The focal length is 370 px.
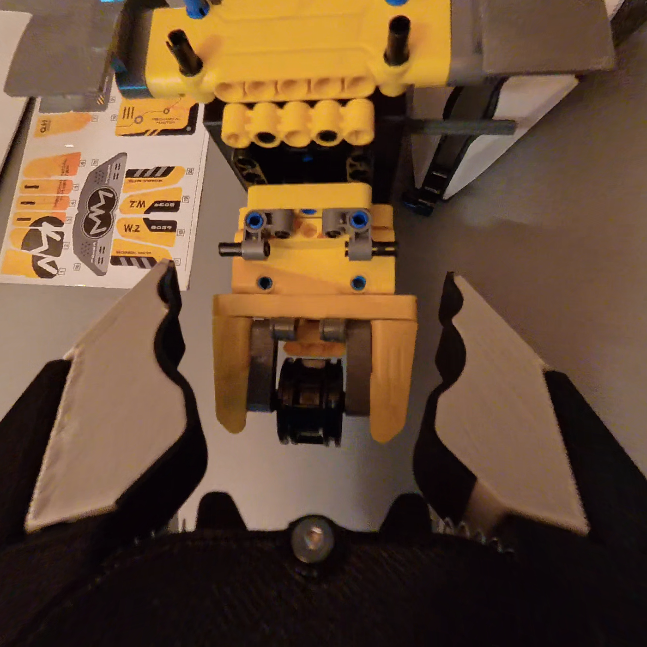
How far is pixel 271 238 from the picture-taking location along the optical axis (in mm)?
123

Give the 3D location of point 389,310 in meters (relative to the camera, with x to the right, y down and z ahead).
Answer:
(0.021, -0.005, 0.121)

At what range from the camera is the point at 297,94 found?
0.292 ft

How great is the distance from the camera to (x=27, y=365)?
21.6cm

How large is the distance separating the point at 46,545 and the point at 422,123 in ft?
0.442

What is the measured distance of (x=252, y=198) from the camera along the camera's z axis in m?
0.115

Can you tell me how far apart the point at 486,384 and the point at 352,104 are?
7.4cm

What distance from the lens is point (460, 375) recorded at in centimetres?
8.6

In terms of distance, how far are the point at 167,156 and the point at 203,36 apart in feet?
0.515

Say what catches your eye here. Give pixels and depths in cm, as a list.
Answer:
- sticker sheet (101, 196): 22.5 cm
- yellow model (310, 130): 9.2 cm

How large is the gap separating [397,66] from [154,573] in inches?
4.05

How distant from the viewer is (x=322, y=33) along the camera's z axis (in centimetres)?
8.3

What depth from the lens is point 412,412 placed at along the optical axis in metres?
0.186

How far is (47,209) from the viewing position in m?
0.229

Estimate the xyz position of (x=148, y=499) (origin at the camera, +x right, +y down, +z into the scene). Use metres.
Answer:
(-0.029, 0.029, 0.064)
